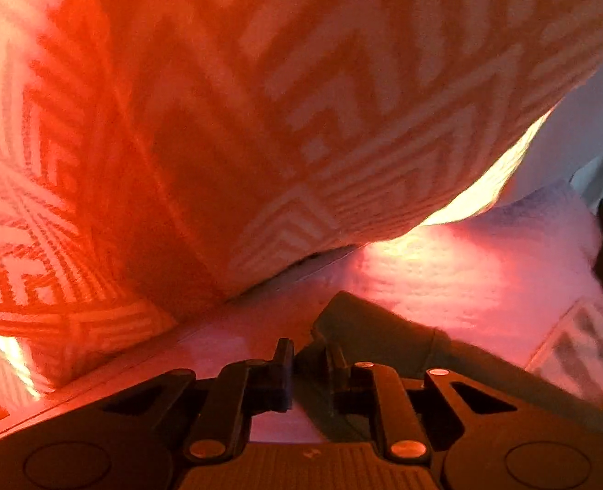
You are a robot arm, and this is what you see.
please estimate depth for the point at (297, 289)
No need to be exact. 22 cm
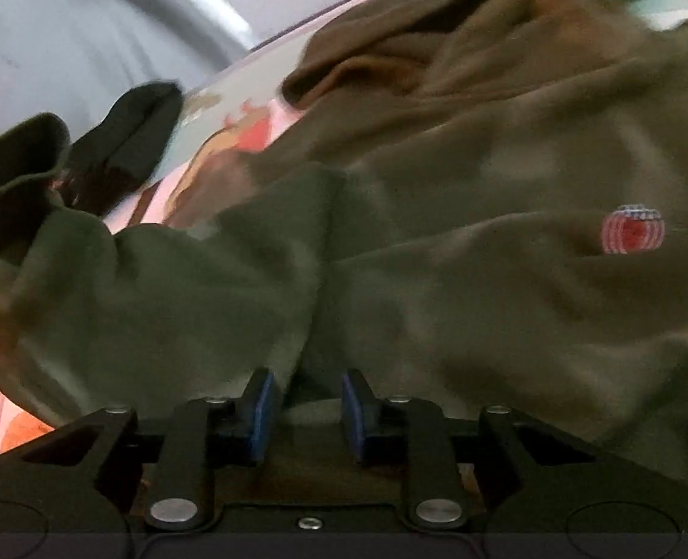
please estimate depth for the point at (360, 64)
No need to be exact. 29 cm
